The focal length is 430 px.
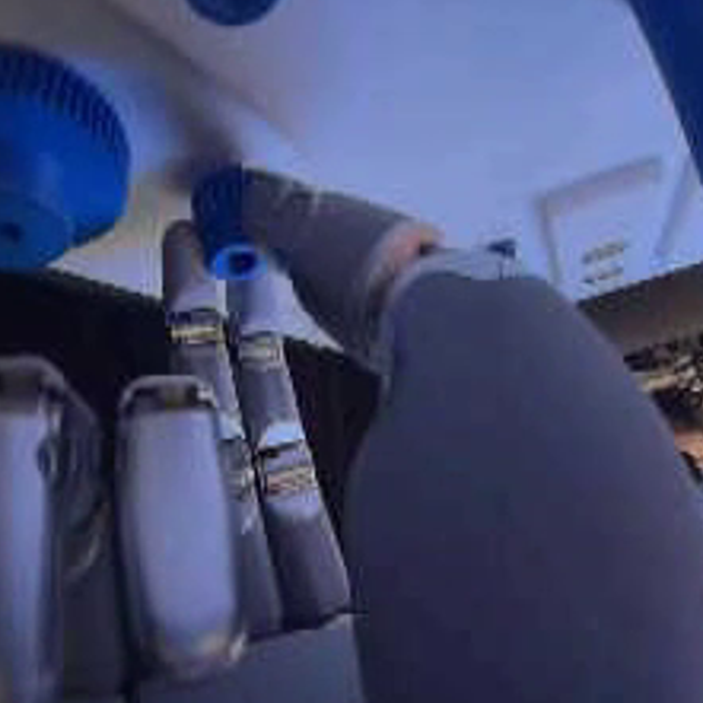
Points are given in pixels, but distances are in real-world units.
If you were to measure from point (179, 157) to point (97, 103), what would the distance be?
0.095ft

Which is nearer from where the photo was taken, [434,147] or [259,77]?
[259,77]

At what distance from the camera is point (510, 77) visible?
9.0 centimetres

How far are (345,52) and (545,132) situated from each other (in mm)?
70

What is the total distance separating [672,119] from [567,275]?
11.3 centimetres

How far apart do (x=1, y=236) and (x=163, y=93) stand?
0.171 feet

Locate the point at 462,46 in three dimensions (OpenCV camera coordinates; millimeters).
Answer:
(23, -51, 80)

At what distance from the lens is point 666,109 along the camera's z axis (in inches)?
4.09

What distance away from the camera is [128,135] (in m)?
0.099

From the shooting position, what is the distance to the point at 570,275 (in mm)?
217

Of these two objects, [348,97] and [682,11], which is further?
[348,97]

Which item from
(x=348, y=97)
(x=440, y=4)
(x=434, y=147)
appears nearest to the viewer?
(x=440, y=4)

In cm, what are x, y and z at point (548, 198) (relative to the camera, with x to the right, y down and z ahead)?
(7.7, -4.8, 15.4)

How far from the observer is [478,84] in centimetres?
9.2

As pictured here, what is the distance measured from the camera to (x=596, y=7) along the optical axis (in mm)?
67

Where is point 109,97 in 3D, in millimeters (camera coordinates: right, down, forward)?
(-57, -49, 87)

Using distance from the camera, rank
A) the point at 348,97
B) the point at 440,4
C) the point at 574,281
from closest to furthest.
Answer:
the point at 440,4 < the point at 348,97 < the point at 574,281

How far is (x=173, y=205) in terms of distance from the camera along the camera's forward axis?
131 mm

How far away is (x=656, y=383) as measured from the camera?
1.243 m

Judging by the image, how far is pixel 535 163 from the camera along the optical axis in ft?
0.439

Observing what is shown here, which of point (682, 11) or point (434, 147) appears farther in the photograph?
point (434, 147)

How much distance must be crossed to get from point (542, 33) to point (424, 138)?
0.042 meters
